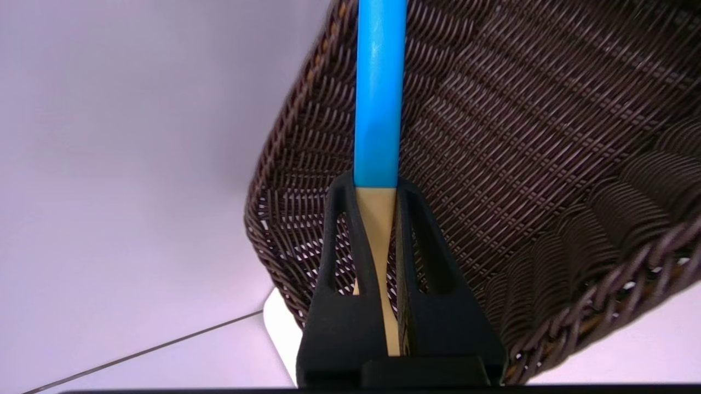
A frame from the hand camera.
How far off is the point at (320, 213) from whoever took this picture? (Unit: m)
approximately 0.304 m
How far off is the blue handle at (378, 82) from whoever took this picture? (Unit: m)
approximately 0.111 m
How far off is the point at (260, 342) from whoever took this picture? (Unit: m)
approximately 0.461 m
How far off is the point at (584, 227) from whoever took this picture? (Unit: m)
approximately 0.179 m
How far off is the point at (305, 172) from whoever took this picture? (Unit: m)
approximately 0.274 m
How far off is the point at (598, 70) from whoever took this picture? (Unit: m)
approximately 0.196 m
